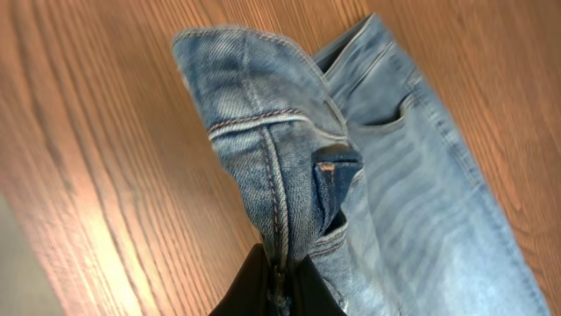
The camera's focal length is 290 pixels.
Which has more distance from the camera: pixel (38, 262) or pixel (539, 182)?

Pixel (539, 182).

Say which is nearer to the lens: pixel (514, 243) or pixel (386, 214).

Pixel (386, 214).

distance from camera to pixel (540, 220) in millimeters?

Roughly 394 millimeters.

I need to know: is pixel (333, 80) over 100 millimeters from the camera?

Yes.

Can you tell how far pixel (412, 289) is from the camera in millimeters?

Roughly 340 millimeters.

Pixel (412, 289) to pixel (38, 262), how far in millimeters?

Roughly 406 millimeters.

